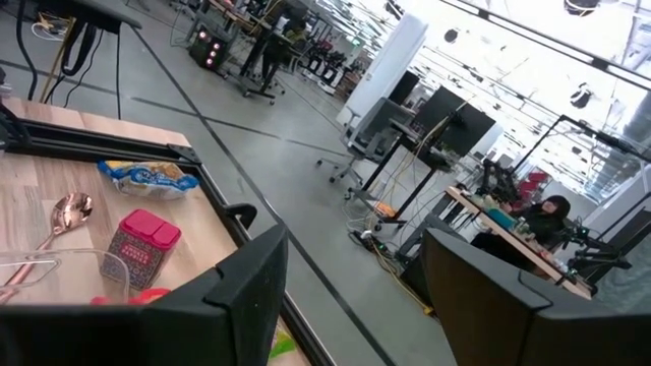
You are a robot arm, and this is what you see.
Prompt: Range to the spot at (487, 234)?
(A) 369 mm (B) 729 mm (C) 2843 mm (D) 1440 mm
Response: C

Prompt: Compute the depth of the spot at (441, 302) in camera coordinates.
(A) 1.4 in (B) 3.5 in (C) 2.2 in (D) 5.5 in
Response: B

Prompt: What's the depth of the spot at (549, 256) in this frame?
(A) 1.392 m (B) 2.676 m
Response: B

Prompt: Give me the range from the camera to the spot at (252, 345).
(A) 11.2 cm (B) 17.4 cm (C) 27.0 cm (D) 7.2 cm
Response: D

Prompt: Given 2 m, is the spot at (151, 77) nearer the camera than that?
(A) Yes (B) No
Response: B

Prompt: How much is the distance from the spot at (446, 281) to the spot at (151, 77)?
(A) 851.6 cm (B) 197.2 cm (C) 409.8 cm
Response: C

